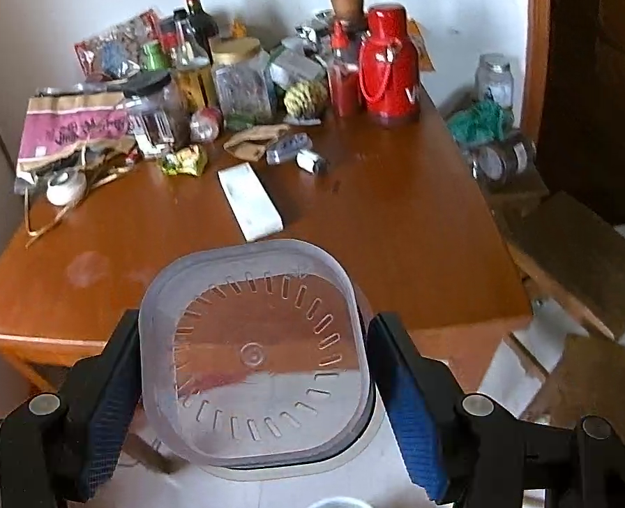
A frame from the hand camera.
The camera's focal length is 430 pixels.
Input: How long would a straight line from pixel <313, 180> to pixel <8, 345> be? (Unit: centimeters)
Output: 50 centimeters
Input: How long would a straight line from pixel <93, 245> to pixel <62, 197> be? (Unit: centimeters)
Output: 16 centimeters
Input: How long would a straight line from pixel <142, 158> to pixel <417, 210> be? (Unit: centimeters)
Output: 51 centimeters
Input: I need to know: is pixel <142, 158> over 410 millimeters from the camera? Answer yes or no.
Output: Yes
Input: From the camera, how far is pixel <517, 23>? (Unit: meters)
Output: 0.87 meters
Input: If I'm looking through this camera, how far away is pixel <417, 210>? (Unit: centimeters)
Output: 54 centimeters
